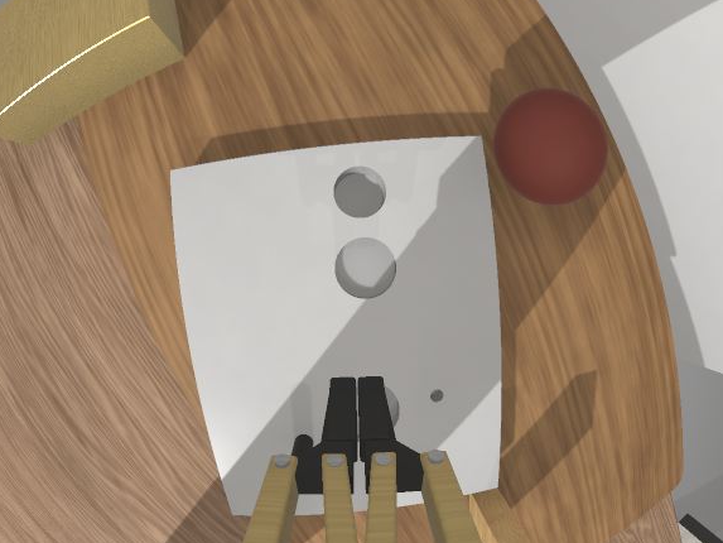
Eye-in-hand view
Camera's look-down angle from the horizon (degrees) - 85°
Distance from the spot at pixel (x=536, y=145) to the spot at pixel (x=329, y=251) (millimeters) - 117 millimetres
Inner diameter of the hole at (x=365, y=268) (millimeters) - 32 millimetres
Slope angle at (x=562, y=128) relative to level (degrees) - 21°
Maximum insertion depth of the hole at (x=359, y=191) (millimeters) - 21 millimetres
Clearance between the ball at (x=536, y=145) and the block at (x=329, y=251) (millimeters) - 6 millimetres
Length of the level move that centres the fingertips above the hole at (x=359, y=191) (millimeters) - 82 millimetres
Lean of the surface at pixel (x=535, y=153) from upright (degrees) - 40°
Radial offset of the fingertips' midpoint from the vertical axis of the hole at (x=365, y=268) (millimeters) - 43 millimetres
